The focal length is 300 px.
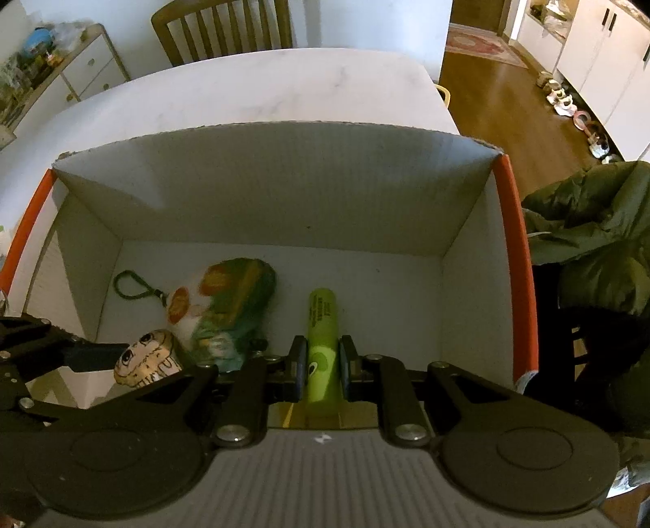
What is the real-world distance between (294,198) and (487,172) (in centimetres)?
10.2

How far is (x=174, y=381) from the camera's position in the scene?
0.075 meters

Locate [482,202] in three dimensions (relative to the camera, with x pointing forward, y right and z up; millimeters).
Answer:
(128, 77, 33)

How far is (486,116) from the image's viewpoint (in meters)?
1.303

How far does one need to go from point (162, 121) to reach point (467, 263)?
35.6 centimetres

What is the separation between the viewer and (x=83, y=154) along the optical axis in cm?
13.4

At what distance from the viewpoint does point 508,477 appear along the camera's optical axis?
1.44 inches

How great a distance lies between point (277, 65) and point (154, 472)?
1.350 feet

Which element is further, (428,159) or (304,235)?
(304,235)

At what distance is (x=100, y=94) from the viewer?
371 mm

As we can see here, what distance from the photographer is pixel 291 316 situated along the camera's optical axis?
19.6cm

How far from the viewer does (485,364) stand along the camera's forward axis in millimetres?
108

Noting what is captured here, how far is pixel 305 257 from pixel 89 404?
0.217 metres

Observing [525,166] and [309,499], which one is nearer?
[309,499]

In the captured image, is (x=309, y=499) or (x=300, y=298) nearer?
(x=309, y=499)

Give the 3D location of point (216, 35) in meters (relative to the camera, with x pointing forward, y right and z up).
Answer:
(0.741, -0.350, 0.788)

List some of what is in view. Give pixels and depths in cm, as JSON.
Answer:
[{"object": "pale table", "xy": [244, 85], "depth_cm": 30.8}, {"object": "white cardboard box", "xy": [264, 195], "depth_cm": 16.6}, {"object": "lime-green tube", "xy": [323, 345], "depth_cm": 13.0}]

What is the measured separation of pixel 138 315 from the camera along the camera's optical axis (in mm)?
204
